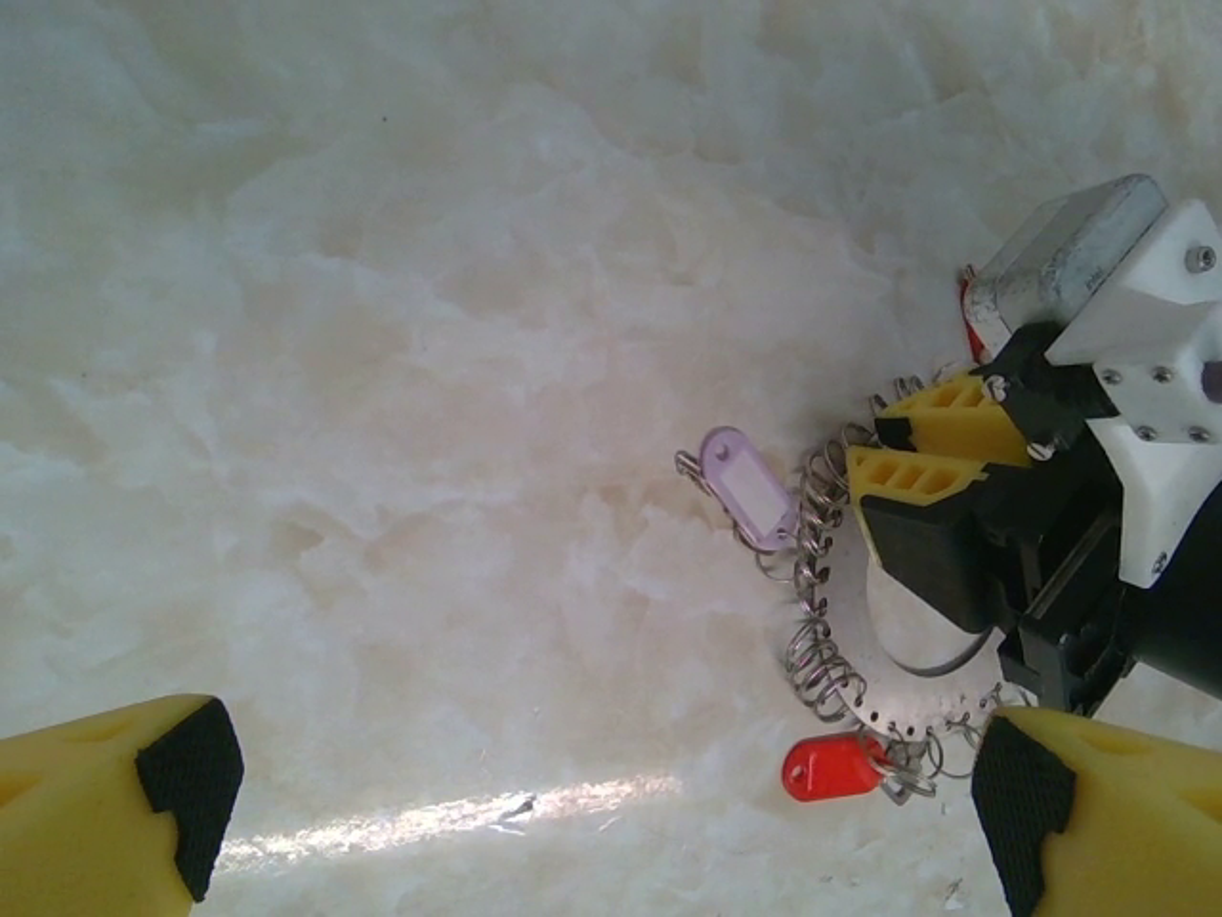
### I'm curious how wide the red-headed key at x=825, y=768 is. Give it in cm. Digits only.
2.5

